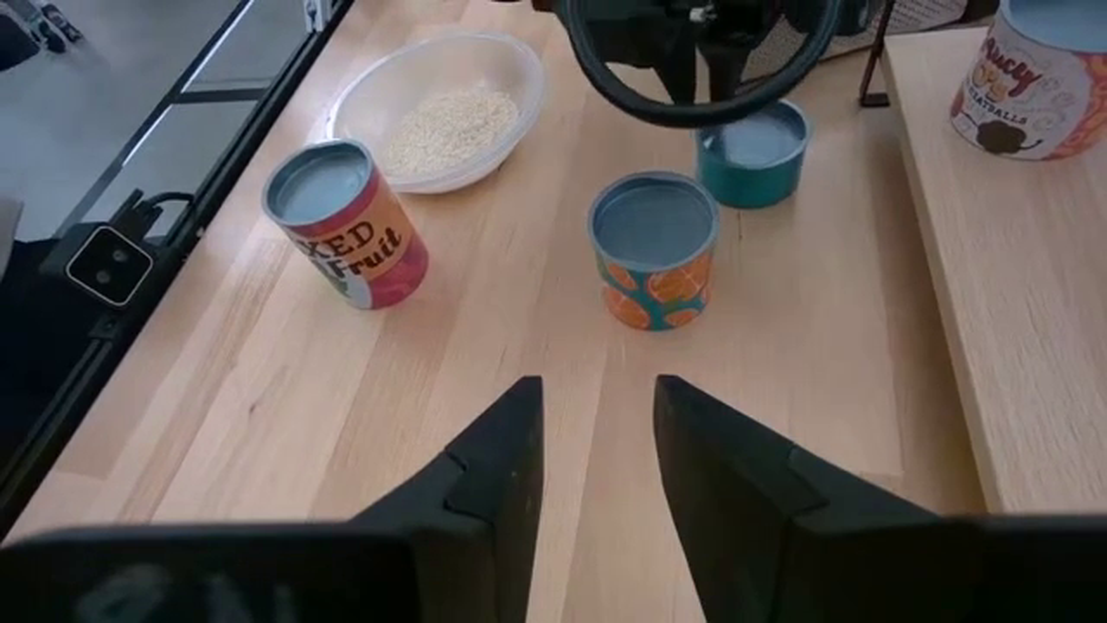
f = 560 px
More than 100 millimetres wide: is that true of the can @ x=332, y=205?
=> No
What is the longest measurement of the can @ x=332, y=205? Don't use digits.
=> One hundred three millimetres
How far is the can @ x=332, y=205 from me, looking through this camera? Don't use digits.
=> Three hundred one millimetres
